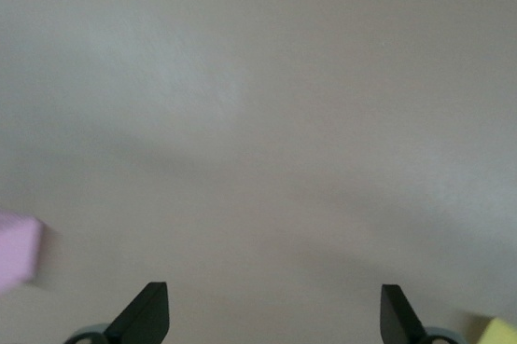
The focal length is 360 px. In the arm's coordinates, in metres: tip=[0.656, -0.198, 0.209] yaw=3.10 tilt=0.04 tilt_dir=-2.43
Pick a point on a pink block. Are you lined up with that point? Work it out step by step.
Pink block: pixel (17, 231)
Going straight down, the gripper lands at: (281, 215)
Error right in the image ≈ -0.258 m
Error up in the image ≈ -0.005 m
Image right, in the arm's axes = (cos(yaw), sin(yaw)) = (cos(3.10), sin(3.10)) = (-0.999, 0.042)
Image up, in the arm's axes = (-sin(yaw), cos(yaw)) = (-0.042, -0.999)
Move = error right * image right + error up * image up = -0.258 * (-0.999, 0.042) + (-0.005) * (-0.042, -0.999) = (0.258, -0.006) m
Goal = tip + move = (0.656, -0.198) + (0.258, -0.006) = (0.914, -0.204) m
Length of the move = sqrt(0.258^2 + (-0.006)^2) = 0.258 m
Lined up (within 0.02 m)? 0.258 >= 0.02, so no
